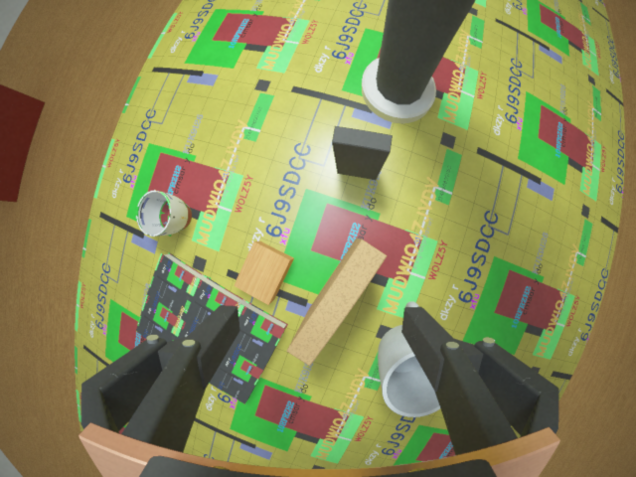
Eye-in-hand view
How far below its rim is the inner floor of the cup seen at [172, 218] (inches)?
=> 2.2
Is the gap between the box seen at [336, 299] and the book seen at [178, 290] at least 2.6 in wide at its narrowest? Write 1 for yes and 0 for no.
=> 0
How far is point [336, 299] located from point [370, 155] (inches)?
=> 4.6
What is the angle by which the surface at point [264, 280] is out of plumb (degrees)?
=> 90
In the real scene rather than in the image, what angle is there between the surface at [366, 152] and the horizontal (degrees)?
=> 89
